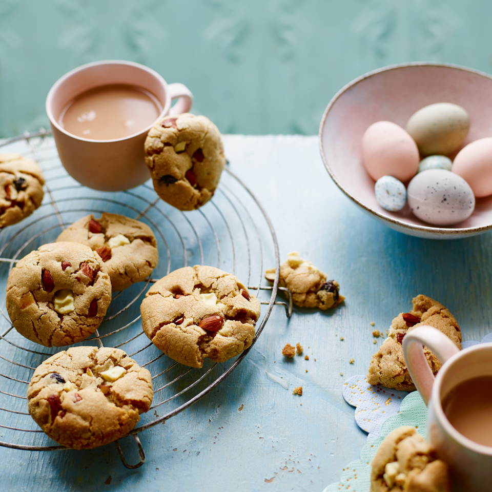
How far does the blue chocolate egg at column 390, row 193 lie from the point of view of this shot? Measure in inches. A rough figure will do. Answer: Roughly 22 in.
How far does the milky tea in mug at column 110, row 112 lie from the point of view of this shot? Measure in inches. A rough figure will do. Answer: Roughly 23 in.
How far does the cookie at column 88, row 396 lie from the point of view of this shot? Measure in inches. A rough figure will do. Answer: Roughly 19 in.
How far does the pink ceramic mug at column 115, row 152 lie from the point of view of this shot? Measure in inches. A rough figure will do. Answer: Roughly 22 in.
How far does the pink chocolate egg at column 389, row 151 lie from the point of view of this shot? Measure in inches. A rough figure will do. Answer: Roughly 23 in.
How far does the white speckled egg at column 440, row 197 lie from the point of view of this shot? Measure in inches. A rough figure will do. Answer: Roughly 22 in.
